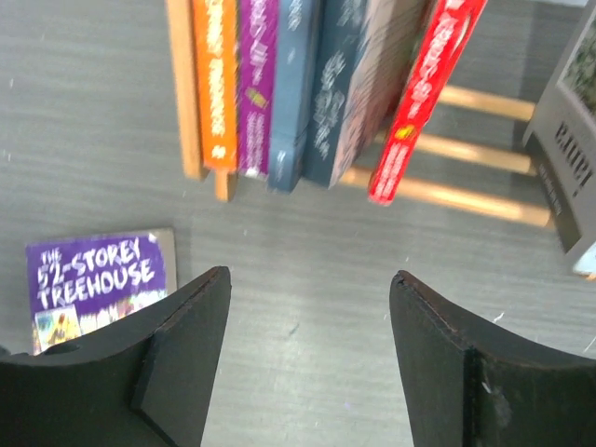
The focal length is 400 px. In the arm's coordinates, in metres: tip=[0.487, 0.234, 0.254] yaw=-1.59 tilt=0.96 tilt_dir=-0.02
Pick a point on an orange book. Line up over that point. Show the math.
Orange book: at (223, 25)
Where the gripper would land: (314, 269)
Gap right in the picture ≈ -0.044 m
Gap up in the picture ≈ 0.126 m
Picture right, in the arm's axes = (cos(yaw), sin(yaw)) = (cos(-1.59), sin(-1.59)) = (-0.019, -1.000)
Picture up, in the arm's axes = (-sin(yaw), cos(yaw)) = (1.000, -0.019)
Move = gap right × picture right + gap up × picture up = -0.044 × (-0.019, -1.000) + 0.126 × (1.000, -0.019) = (0.127, 0.042) m
Target = tip + move = (0.487, 0.234) + (0.127, 0.042) = (0.614, 0.276) m
Distance to move = √(0.127² + 0.042²) = 0.134 m
Lined up already (within 0.02 m)? 0.134 ≥ 0.02, so no
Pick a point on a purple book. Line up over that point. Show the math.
Purple book: at (99, 277)
Where the gripper would land: (314, 269)
Gap right in the picture ≈ -0.192 m
Gap up in the picture ≈ -0.006 m
Picture right, in the arm's axes = (cos(yaw), sin(yaw)) = (cos(-1.59), sin(-1.59)) = (-0.019, -1.000)
Picture up, in the arm's axes = (-sin(yaw), cos(yaw)) = (1.000, -0.019)
Move = gap right × picture right + gap up × picture up = -0.192 × (-0.019, -1.000) + (-0.006) × (1.000, -0.019) = (-0.002, 0.192) m
Target = tip + move = (0.487, 0.234) + (-0.002, 0.192) = (0.485, 0.426) m
Distance to move = √((-0.002)² + 0.192²) = 0.192 m
Lined up already (within 0.02 m)? 0.192 ≥ 0.02, so no
